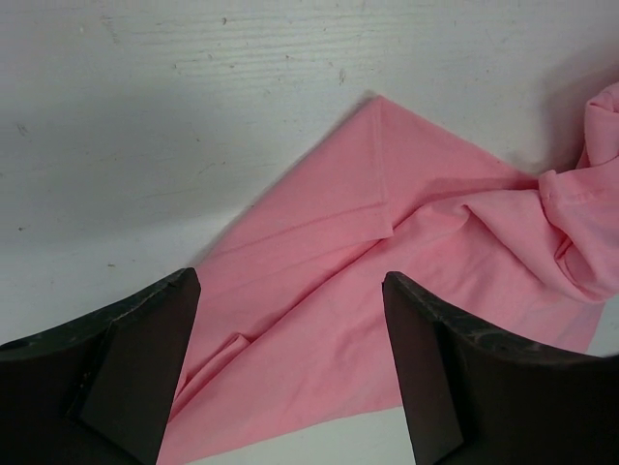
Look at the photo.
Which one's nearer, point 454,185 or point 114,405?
point 114,405
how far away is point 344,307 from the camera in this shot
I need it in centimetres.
25.7 cm
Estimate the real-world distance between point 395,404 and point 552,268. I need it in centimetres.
14.8 cm
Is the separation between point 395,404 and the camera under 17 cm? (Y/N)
N
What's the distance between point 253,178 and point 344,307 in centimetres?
10.6 cm
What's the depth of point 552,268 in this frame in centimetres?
25.0 cm
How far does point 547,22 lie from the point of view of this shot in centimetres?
23.7 cm
